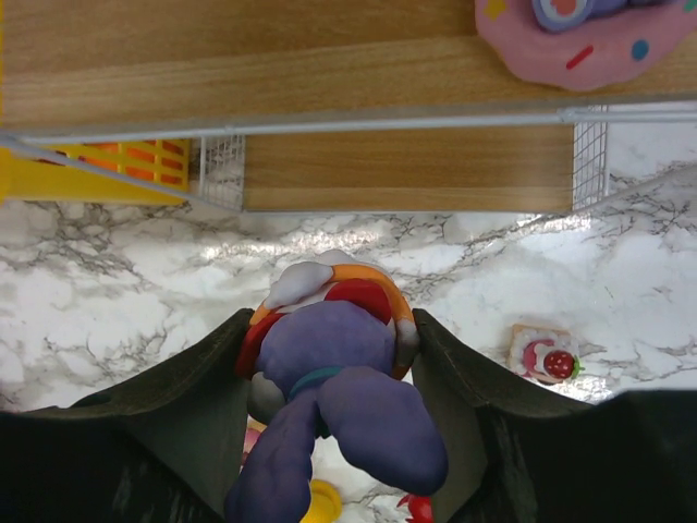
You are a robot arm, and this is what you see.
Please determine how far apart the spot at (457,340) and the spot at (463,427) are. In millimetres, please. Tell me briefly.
Roughly 36 mm.

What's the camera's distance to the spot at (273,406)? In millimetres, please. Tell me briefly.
The spot at (273,406) sits about 108 mm away.

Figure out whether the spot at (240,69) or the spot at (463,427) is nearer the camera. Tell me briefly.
The spot at (463,427), it seems.

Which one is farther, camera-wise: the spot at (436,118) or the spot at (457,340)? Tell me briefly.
The spot at (436,118) is more distant.

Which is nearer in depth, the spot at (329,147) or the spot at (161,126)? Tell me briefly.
Should be the spot at (161,126).

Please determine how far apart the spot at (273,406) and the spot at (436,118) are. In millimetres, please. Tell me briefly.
~102 mm

